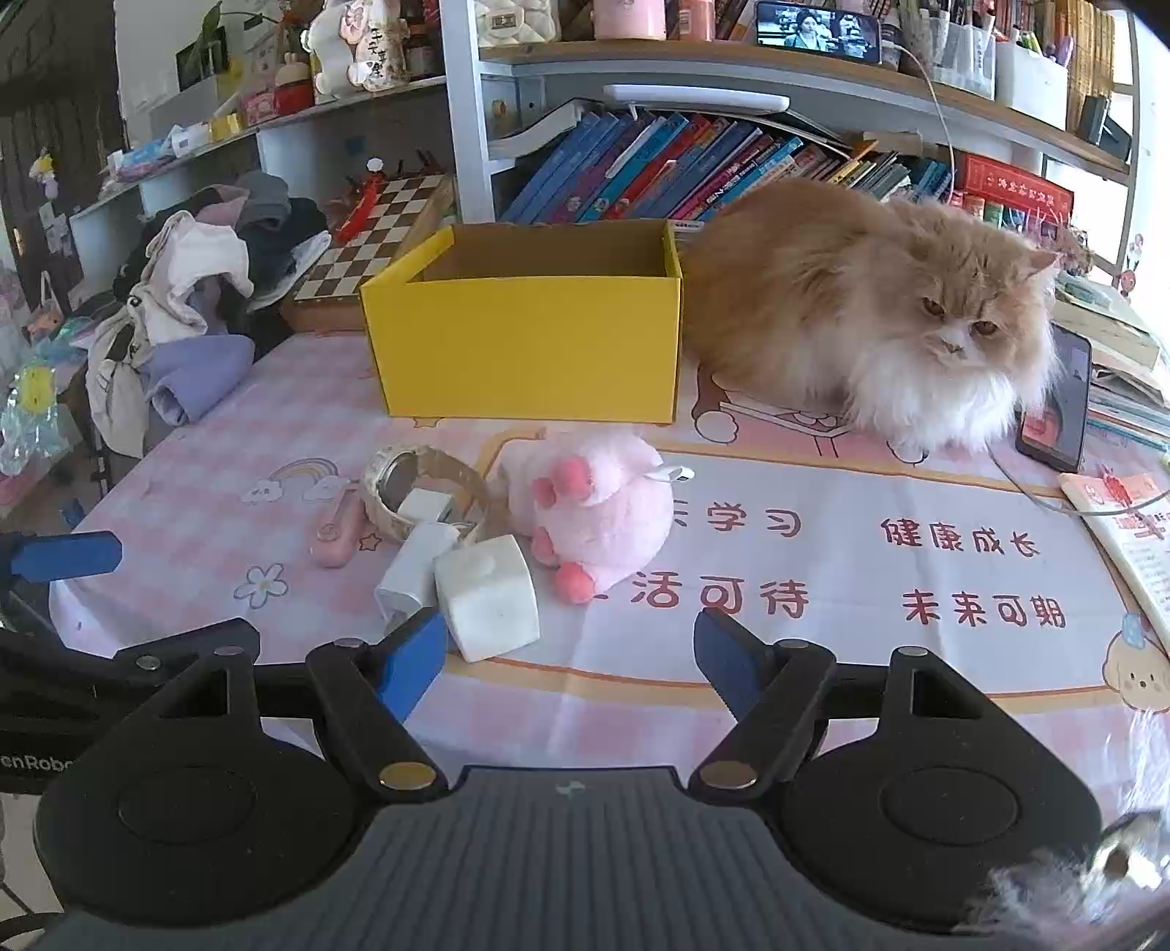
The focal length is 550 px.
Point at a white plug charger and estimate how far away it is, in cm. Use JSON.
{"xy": [414, 568], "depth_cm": 25.4}
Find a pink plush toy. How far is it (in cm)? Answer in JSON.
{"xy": [600, 505], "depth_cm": 25.8}
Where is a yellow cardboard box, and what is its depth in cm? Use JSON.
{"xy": [531, 352], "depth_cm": 38.7}
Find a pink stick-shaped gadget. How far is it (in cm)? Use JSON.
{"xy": [338, 531], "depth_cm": 31.4}
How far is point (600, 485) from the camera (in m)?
0.252
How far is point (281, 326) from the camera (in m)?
0.613
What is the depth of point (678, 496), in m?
0.348
